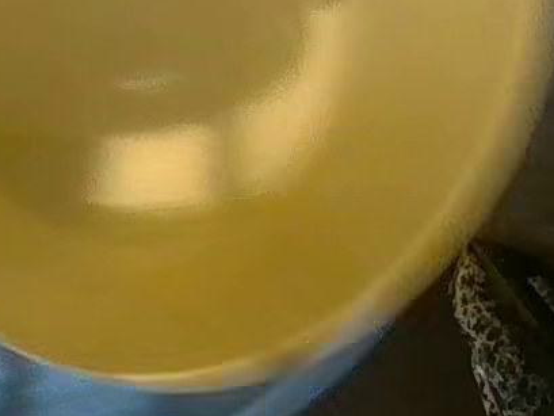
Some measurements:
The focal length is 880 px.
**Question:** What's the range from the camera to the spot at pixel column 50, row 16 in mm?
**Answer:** 179 mm

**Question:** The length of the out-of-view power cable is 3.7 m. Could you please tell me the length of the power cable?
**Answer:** The power cable is 3.7 m long.

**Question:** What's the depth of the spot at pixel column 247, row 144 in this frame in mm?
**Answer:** 206 mm

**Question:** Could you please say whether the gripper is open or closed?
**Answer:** Can't tell from this view

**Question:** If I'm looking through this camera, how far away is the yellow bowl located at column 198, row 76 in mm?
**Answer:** 198 mm

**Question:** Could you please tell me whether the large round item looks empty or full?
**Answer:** The part of it that is in view looks empty.

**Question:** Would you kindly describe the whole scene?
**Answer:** A close-up, slightly blurry view is filled mostly by a glossy yellow, rounded bowl-like item with bright reflections on its surface. Something blue shows along the bottom left. On the right there is a dark area with a rough, speckled, pale-and-dark strip.

